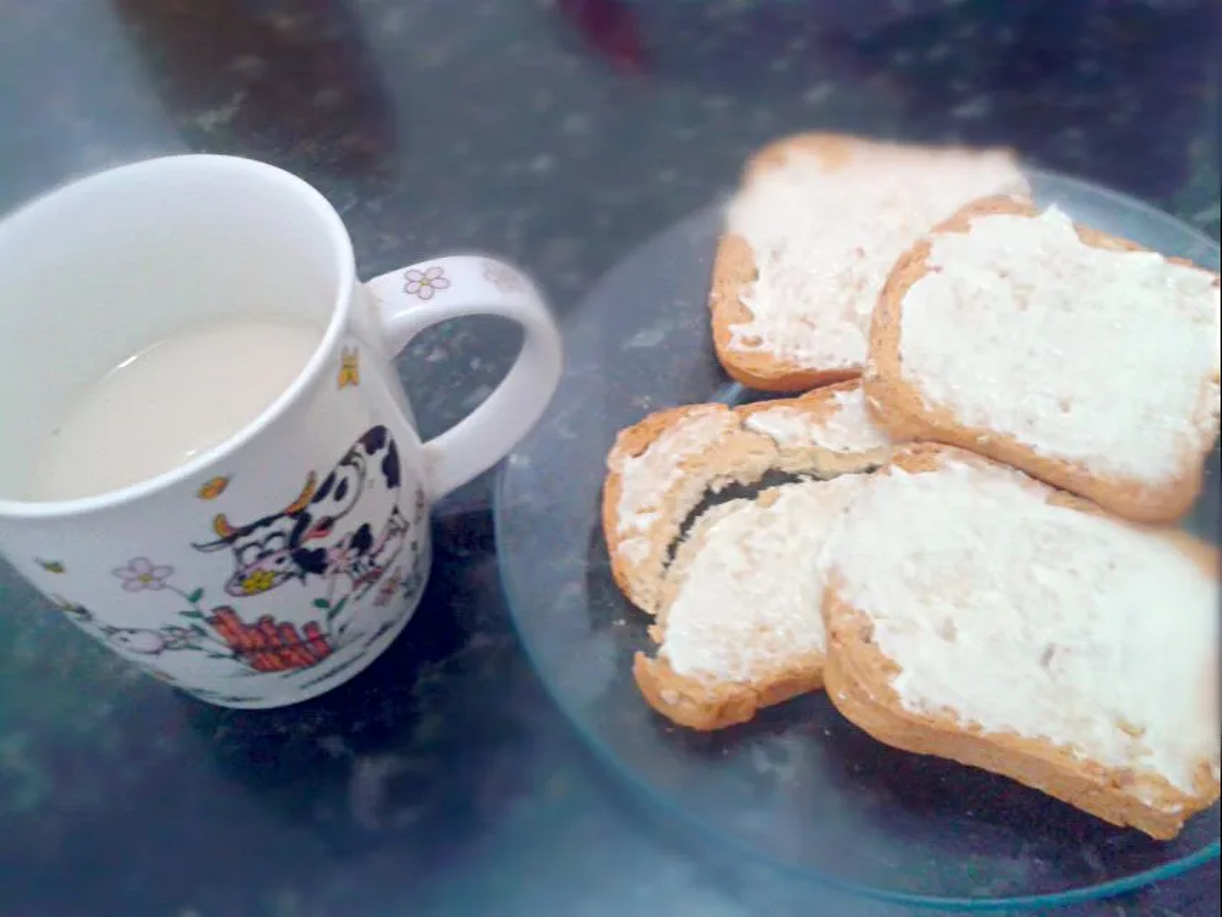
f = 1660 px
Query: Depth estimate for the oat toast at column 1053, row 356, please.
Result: 0.393 meters
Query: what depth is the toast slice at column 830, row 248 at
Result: 0.462 meters
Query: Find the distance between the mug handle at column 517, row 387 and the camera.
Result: 0.389 meters
